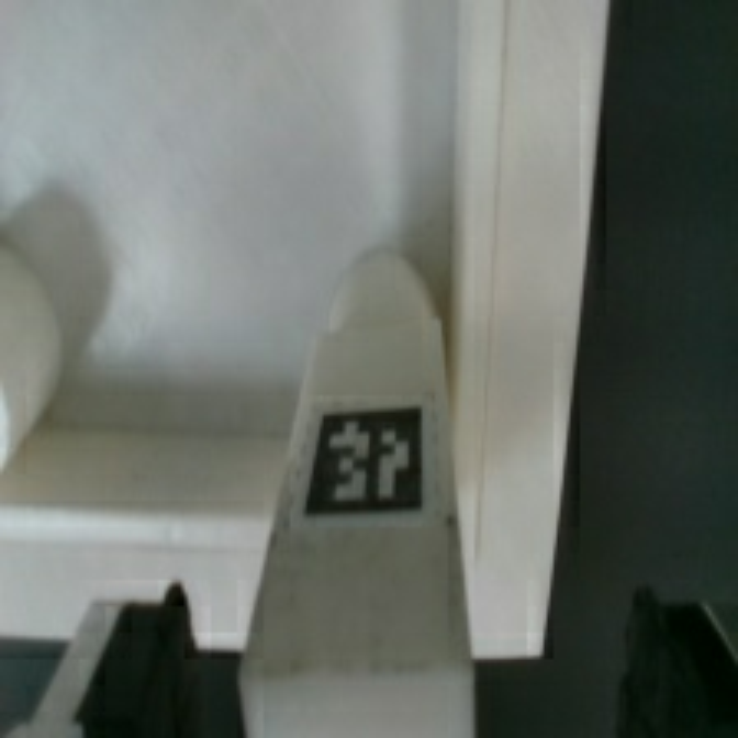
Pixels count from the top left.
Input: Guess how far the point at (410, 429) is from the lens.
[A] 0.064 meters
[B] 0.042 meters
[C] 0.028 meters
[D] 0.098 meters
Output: [D]
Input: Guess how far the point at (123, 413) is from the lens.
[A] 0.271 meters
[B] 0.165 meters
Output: [B]
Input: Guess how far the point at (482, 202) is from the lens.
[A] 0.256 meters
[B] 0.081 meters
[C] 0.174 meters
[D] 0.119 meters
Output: [D]
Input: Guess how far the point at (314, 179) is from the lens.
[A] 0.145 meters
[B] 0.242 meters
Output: [A]
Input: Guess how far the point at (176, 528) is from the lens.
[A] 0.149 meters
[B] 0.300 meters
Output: [A]
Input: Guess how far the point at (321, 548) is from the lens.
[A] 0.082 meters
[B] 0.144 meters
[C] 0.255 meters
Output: [A]
